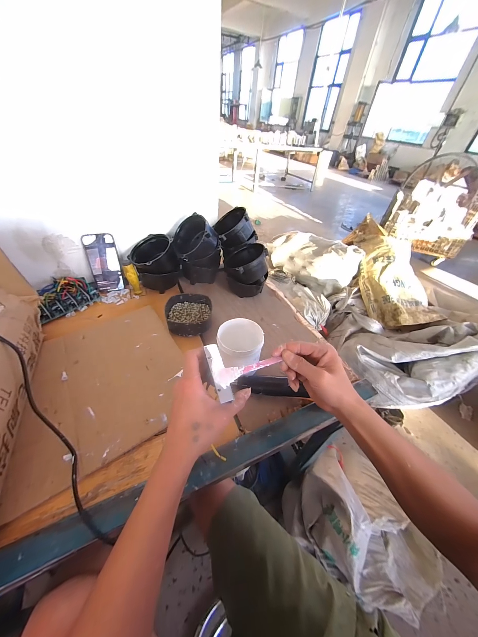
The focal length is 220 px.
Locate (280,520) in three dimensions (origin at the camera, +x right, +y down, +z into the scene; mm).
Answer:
(162, 782, 856)

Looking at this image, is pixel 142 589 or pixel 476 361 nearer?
pixel 142 589

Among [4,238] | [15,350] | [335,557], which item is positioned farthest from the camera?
[335,557]

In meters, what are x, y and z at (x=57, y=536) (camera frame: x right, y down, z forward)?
(-0.240, 0.288, 0.293)

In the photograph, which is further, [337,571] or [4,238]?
[337,571]

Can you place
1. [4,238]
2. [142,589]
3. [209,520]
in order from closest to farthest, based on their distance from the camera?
[142,589] < [209,520] < [4,238]

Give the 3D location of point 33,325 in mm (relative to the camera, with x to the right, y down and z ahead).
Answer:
(-423, 15, 456)

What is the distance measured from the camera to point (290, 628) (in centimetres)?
35.3

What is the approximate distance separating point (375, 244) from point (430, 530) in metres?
1.682

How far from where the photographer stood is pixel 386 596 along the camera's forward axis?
0.630 metres

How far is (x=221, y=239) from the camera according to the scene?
69.3cm

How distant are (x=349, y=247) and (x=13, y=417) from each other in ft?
5.630

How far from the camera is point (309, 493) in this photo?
2.655 feet

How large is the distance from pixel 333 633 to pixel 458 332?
1493 millimetres

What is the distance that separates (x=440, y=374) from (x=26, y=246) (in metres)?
1.708

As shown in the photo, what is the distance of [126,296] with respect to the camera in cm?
66.9

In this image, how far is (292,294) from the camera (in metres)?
1.549

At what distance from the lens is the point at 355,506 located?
27.84 inches

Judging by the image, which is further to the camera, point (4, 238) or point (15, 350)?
point (4, 238)

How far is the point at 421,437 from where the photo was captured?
1.253m

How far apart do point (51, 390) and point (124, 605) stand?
37.2cm

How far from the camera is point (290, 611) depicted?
36.3cm

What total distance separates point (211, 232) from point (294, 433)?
0.537 metres
